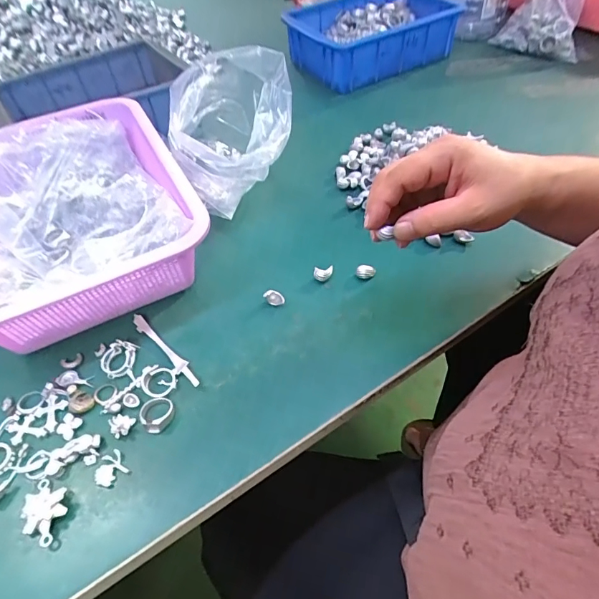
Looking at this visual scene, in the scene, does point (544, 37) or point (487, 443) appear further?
point (544, 37)

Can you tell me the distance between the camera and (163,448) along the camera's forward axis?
31.4 cm

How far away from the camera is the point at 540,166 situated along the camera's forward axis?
0.294 metres

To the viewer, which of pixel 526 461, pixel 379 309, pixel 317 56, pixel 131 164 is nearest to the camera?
pixel 526 461

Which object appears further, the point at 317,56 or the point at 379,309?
the point at 317,56

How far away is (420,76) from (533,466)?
0.659 meters

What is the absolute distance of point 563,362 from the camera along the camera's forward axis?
0.203m

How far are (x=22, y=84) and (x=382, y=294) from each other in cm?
56.0

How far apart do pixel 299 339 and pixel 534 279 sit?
0.740ft

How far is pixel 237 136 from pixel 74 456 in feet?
1.367

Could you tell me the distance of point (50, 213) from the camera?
0.425 metres

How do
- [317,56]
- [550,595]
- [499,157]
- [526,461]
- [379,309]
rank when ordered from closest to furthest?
[550,595] → [526,461] → [499,157] → [379,309] → [317,56]

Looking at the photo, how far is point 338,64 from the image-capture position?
570 mm

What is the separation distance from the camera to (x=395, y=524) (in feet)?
1.246

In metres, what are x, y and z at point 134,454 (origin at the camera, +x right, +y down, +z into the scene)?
(-0.120, 0.113, 0.312)

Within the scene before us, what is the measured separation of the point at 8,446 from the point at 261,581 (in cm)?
25.9

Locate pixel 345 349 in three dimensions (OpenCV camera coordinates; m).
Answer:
(0.039, 0.042, 0.362)

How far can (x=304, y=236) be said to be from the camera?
1.466ft

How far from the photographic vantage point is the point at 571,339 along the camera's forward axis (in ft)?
0.683

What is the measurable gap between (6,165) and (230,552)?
1.434ft

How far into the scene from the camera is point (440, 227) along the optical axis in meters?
0.291

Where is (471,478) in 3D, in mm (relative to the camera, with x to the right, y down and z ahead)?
(86, 89, 213)
